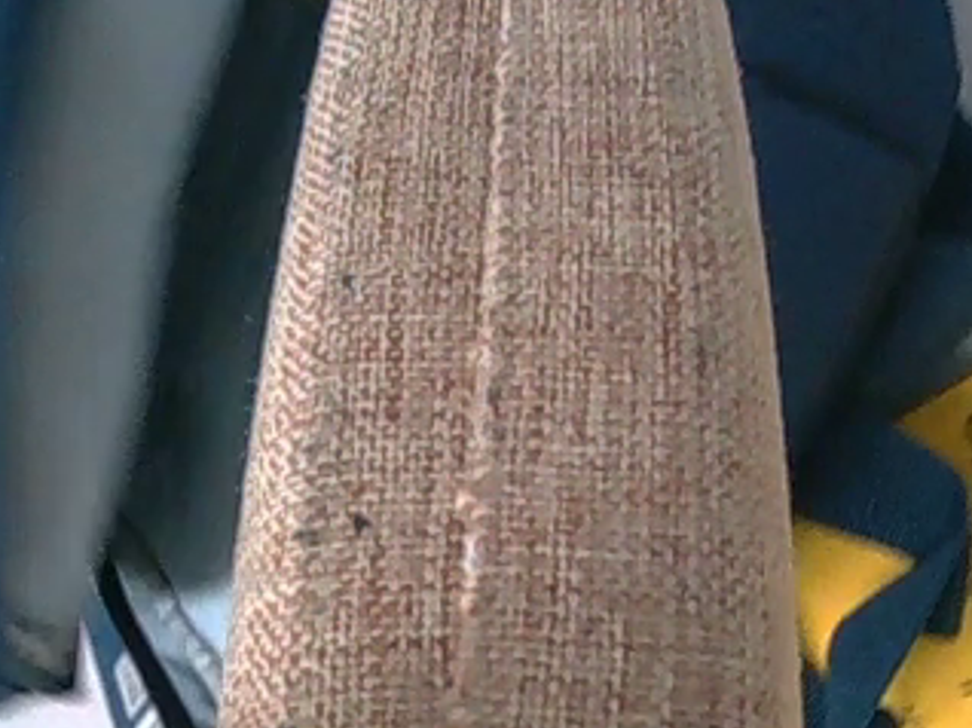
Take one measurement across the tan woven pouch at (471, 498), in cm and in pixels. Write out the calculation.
Actual span ≈ 3.0 cm
Endpoints: (246, 498), (787, 498)
Apparent span = 787 - 246 = 541 px
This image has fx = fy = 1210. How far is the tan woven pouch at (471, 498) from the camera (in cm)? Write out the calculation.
Depth = focal length × actual span / apparent span = 1210 × 3.0 / 541 = 6.7 cm
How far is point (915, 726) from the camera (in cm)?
22.8
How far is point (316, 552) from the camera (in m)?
0.06
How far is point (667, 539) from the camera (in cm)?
6.2
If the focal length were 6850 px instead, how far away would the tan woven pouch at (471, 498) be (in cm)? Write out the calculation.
Depth = focal length × actual span / apparent span = 6850 × 3.0 / 541 = 38.0 cm
